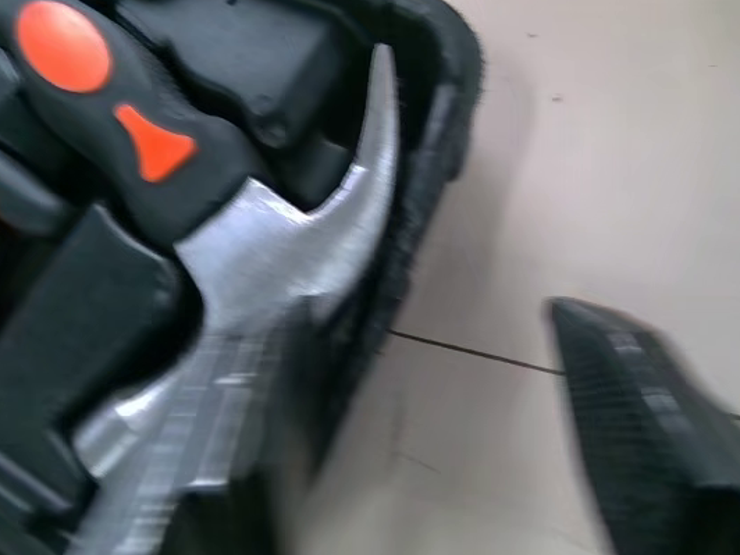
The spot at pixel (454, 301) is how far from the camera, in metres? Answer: 0.115 m
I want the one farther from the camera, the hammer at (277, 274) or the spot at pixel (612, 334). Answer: The hammer at (277, 274)
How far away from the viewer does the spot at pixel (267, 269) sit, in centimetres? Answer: 10.1 cm
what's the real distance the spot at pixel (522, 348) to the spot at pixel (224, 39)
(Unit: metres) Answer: 0.093 m
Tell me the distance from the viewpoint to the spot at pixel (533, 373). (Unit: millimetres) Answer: 107 mm
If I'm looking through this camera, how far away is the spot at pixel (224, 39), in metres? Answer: 0.121 m
